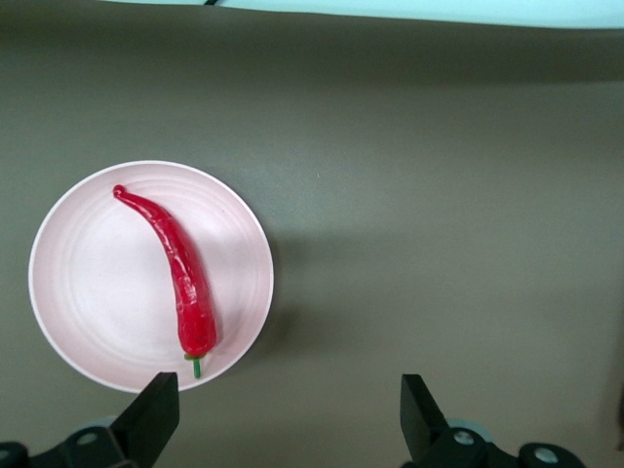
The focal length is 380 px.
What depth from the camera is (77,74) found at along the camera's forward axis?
325 millimetres

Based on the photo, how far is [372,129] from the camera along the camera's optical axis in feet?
1.165

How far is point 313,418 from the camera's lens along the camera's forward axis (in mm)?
359

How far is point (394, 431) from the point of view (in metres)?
0.370

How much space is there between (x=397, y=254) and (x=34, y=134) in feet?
1.116

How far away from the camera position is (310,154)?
350 mm

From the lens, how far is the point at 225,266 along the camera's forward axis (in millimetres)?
340

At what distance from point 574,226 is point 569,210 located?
0.060 feet

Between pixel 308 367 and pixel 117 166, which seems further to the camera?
pixel 308 367

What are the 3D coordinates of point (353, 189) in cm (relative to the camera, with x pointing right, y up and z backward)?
(3.6, 4.6, -35.5)

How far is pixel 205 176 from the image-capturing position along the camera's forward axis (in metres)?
0.316

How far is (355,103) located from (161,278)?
23.8 cm

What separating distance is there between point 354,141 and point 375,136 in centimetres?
2.1

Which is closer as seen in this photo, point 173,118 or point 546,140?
point 173,118

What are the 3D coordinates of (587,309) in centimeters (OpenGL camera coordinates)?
(28.5, -7.5, -39.1)

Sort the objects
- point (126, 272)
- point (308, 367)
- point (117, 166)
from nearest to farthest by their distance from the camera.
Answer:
point (117, 166) → point (126, 272) → point (308, 367)

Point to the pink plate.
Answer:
[88,301]

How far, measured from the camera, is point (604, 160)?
384mm
